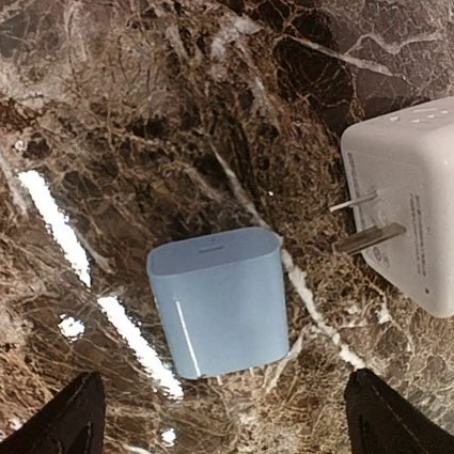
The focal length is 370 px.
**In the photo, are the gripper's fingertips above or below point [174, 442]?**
In the photo, the gripper's fingertips are above point [174, 442].

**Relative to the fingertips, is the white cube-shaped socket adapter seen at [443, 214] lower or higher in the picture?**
In the picture, the white cube-shaped socket adapter seen at [443, 214] appears higher than the fingertips.

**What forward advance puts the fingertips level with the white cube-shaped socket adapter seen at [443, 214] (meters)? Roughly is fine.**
0.01 m in the pointing direction.

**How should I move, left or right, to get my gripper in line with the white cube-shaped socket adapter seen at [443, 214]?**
Pretty sure it's right.

